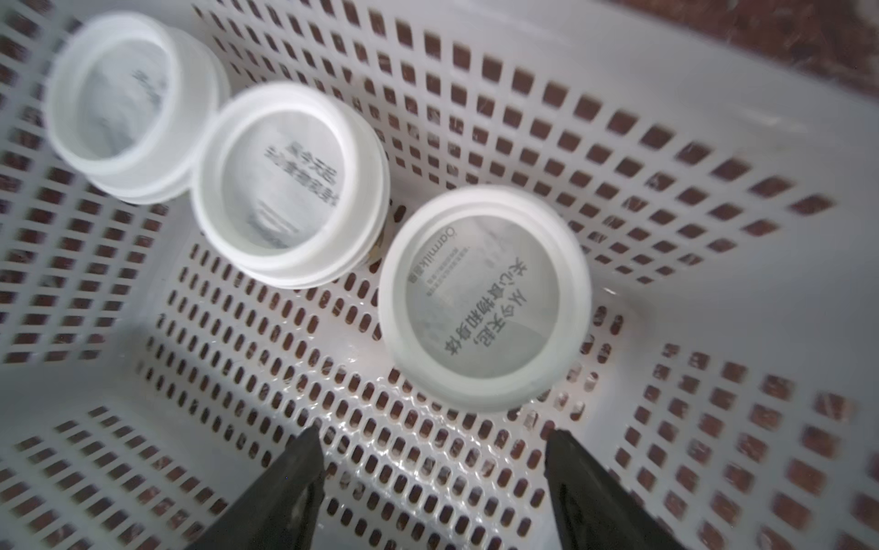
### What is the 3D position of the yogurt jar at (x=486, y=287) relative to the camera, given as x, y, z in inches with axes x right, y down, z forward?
(0.7, 0.2, 4.0)

